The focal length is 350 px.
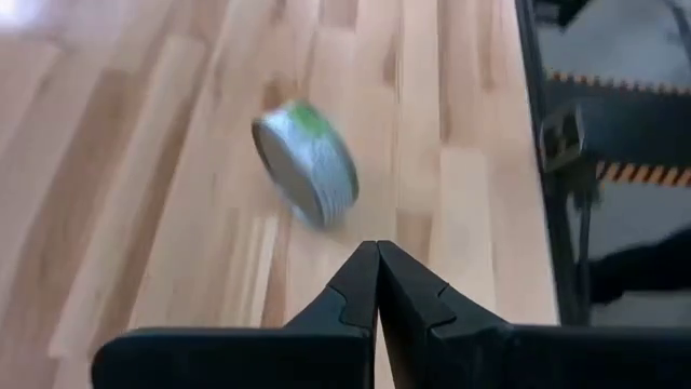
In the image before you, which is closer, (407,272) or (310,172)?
(407,272)

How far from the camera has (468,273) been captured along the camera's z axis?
0.905 feet

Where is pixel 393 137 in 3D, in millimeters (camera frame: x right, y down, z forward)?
(41, -54, 314)

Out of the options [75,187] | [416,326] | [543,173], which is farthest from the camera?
[543,173]

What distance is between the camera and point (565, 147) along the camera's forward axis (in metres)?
0.292

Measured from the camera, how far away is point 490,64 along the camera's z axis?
361 mm

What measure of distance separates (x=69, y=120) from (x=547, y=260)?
16.19 inches

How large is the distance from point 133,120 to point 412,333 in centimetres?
30.9

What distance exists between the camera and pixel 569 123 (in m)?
0.290

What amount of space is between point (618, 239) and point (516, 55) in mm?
208

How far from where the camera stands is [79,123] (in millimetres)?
284

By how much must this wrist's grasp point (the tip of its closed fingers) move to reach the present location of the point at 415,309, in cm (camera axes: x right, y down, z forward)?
(0.3, 0.2, -4.4)

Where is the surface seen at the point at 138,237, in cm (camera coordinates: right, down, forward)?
(-15.4, 2.9, 25.7)

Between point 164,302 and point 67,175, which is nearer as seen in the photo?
point 164,302

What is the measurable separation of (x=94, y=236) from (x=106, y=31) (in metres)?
0.198

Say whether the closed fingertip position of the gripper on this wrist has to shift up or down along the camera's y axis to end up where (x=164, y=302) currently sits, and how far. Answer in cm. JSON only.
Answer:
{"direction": "down", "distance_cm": 5.4}

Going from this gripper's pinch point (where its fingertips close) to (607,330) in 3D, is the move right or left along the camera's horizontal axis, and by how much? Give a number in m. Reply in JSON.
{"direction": "right", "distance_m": 0.016}

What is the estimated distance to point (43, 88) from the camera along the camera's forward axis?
0.960ft

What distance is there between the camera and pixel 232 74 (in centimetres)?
32.0

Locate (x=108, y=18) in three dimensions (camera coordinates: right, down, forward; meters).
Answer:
(-0.226, -0.169, 0.327)

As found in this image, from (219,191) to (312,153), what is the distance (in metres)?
0.107

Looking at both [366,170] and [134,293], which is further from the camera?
[366,170]

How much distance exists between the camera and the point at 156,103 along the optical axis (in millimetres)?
299

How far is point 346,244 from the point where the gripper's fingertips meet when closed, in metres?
0.165

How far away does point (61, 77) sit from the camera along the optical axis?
298mm

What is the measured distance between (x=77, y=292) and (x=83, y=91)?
0.171 meters

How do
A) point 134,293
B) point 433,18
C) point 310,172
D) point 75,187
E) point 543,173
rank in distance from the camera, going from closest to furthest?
1. point 310,172
2. point 134,293
3. point 75,187
4. point 543,173
5. point 433,18
